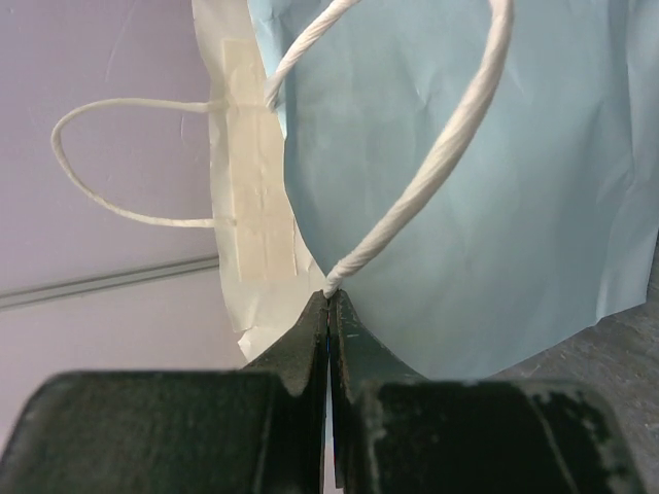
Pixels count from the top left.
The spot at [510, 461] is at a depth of 2.9cm.
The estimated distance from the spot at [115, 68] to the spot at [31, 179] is 23.6cm.
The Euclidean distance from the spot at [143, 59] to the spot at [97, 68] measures 6.5cm.
